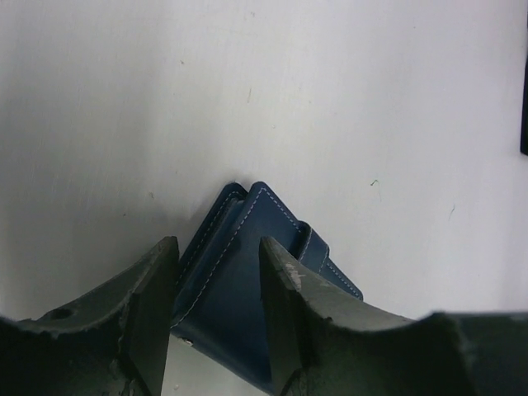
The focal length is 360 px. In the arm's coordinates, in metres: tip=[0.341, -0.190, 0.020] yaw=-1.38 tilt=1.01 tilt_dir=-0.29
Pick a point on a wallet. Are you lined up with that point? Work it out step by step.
Wallet: at (219, 325)
Going straight down, the gripper lands at: (210, 242)
Gap right in the picture ≈ 0.000 m
Gap up in the picture ≈ -0.035 m
Picture right, in the arm's axes = (cos(yaw), sin(yaw)) = (cos(-1.38), sin(-1.38)) = (0.190, -0.982)
Picture up, in the arm's axes = (-sin(yaw), cos(yaw)) = (0.982, 0.190)
Move = gap right × picture right + gap up × picture up = 0.000 × (0.190, -0.982) + (-0.035) × (0.982, 0.190) = (-0.034, -0.007) m
Target = tip + move = (0.341, -0.190) + (-0.034, -0.007) = (0.307, -0.197) m
Distance to move = √((-0.034)² + (-0.007)²) = 0.035 m
Lined up (within 0.02 m)? 0.035 ≥ 0.02, so no
